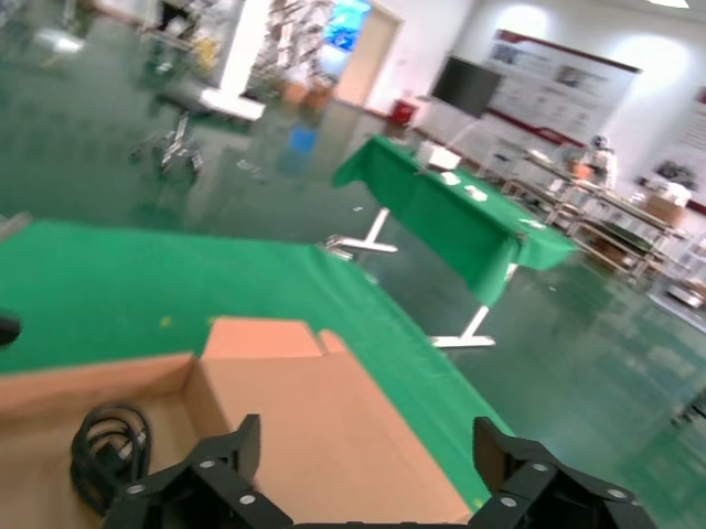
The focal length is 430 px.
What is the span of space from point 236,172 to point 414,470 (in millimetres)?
3054

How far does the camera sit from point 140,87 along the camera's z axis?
13.960 feet

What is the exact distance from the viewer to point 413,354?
2.251 ft

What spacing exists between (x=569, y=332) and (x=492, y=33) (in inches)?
211.34

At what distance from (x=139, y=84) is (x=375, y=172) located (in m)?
3.295

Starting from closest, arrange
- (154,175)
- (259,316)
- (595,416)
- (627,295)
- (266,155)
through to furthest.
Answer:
(259,316) → (595,416) → (154,175) → (266,155) → (627,295)

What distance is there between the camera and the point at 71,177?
7.449 ft

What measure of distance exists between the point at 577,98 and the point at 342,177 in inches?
177.25

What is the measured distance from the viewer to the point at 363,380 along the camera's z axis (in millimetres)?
540

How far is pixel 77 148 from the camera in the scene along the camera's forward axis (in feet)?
8.517

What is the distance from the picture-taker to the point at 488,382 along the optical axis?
6.439ft

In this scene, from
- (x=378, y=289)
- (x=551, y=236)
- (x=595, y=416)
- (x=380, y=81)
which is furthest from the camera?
(x=380, y=81)

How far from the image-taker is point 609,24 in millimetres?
5413

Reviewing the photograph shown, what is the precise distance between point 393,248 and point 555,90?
4309mm

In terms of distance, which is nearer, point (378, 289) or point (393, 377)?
point (393, 377)

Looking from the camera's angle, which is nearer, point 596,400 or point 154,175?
point 596,400

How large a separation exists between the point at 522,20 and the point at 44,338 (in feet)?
23.988

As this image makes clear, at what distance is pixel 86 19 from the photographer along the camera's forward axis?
5757mm

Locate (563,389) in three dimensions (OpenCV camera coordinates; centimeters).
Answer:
(104.9, 62.2, 216.5)

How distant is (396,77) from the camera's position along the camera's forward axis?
22.110 feet

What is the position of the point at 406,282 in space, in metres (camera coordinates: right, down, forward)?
(0.311, 0.098, 2.622)

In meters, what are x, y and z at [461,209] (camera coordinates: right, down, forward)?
(0.471, -0.250, 1.911)

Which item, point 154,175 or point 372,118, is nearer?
point 154,175
